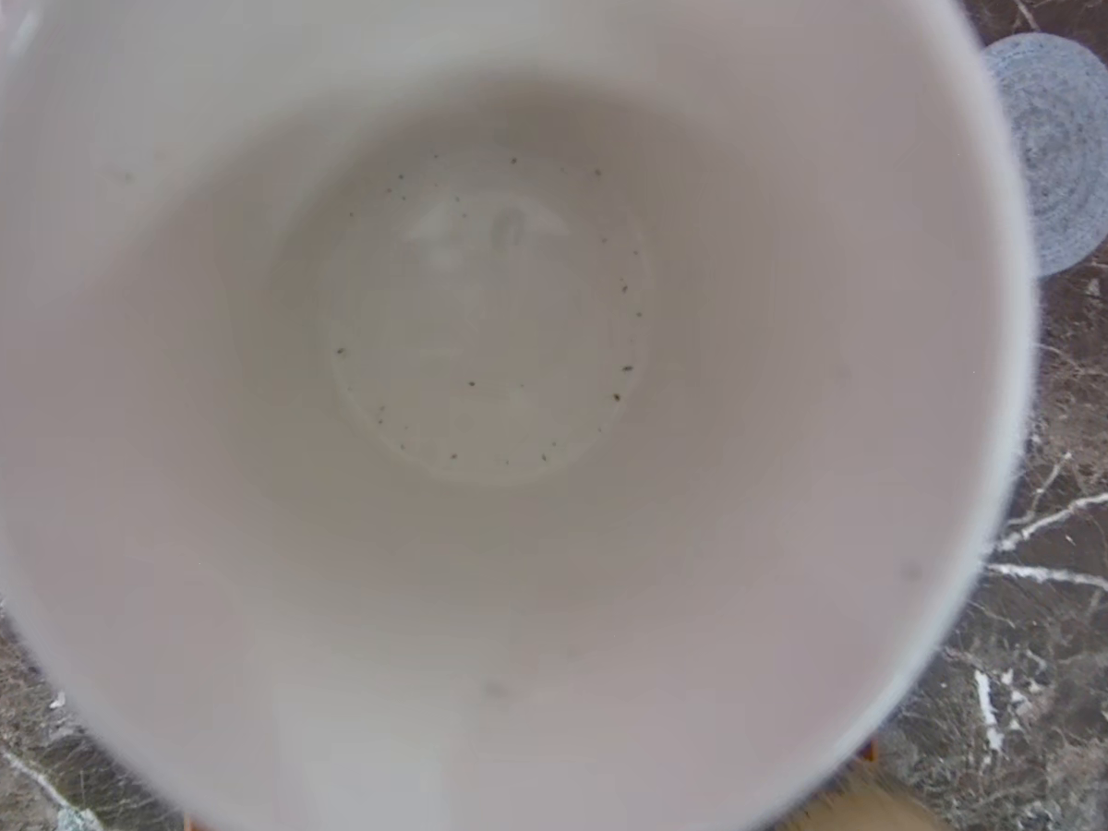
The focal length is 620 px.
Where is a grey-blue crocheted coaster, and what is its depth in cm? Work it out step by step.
Position in the image: (1065, 104)
Endpoints: (1044, 34), (1098, 245)
Size in pixels = sqrt((1098 - 1044)^2 + (245 - 34)^2) = 218 px
Actual size: about 9.9 cm
Distance = focal length * actual size / size in pixels = 620 * 9.9 / 218 = 28.2 cm
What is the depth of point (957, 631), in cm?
30.5
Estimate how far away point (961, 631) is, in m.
0.305
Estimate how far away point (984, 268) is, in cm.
4.8
